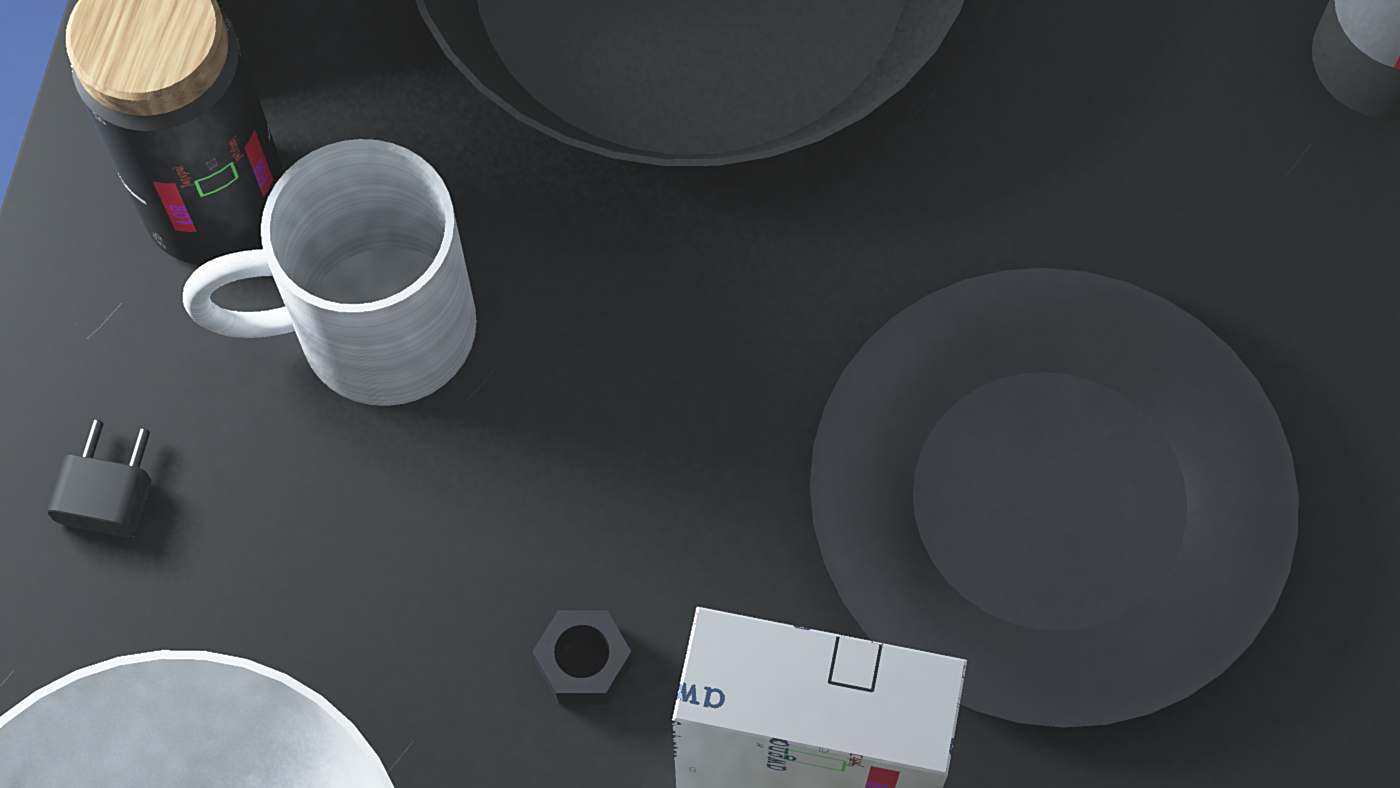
- Estimate how far from the lens the jar at (x=177, y=120) is.
- Its depth is about 33.8 inches.
- distance from camera to pixel (x=987, y=420)?
- 37.0 inches.
- Say the depth of the nut at (x=572, y=630).
- Estimated at 35.4 inches.
- Please report the distance between the lens and the mug at (x=355, y=254).
- Somewhere near 38.1 inches.
